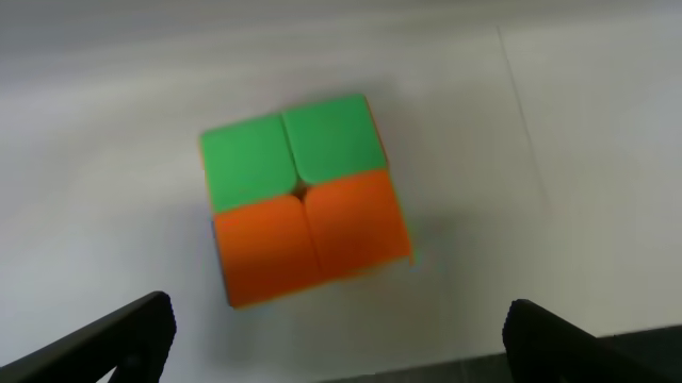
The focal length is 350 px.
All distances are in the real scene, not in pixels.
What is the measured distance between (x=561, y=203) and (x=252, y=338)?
0.148 meters

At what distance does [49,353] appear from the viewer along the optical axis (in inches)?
2.61

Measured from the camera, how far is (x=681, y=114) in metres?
0.170

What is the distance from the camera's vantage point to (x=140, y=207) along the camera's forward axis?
0.151m

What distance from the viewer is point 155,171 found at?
15.5cm

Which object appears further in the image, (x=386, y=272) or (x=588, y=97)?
(x=588, y=97)

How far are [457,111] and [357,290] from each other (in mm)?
96

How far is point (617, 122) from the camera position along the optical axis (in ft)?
0.550

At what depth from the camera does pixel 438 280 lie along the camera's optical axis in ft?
0.491

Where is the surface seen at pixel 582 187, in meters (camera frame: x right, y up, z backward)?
(0.112, 0.003, -0.160)

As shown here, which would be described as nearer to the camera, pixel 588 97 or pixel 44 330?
pixel 44 330

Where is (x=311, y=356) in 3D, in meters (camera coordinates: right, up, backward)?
(-0.011, -0.066, -0.141)

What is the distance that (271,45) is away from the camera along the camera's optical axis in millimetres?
171

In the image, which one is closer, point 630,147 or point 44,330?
point 44,330

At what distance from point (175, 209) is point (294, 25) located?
0.348ft

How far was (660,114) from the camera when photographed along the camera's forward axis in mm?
170

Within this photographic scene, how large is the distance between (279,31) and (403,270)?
5.11 inches

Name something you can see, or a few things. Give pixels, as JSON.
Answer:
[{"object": "cube", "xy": [304, 197]}]
